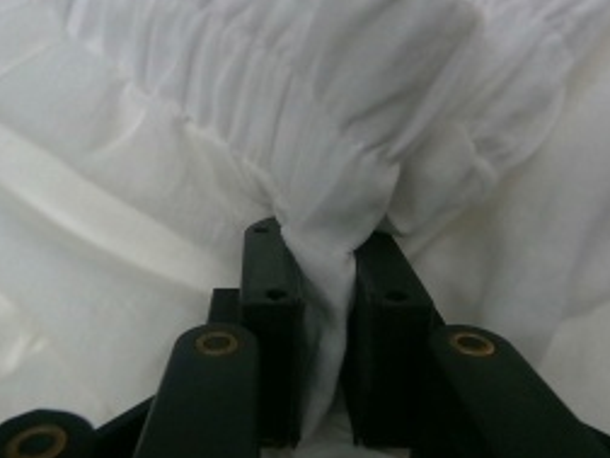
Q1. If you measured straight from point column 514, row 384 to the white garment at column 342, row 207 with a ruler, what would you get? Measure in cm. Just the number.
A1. 4.9

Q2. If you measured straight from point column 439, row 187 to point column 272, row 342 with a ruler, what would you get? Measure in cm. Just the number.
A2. 5.2

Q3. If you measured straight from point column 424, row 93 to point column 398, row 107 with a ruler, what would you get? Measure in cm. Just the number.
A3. 0.6

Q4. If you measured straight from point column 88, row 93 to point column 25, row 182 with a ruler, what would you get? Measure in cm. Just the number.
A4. 3.3

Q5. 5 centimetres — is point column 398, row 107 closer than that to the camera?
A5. nope

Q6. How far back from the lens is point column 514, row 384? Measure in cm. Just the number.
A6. 6.6

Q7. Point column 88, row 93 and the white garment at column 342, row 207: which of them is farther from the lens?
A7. point column 88, row 93

